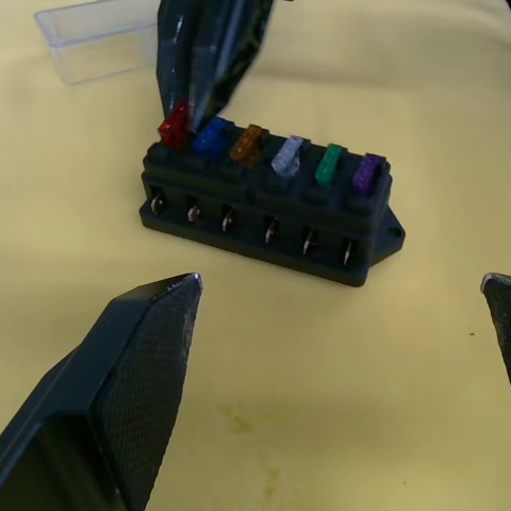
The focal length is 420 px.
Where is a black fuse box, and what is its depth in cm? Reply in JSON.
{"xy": [330, 231], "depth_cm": 15.4}
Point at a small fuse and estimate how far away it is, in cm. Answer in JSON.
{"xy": [285, 164], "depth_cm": 15.4}
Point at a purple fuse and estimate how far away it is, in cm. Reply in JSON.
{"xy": [363, 178], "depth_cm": 15.3}
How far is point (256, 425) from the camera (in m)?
0.13
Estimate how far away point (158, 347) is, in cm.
7.4
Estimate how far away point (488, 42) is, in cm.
29.2
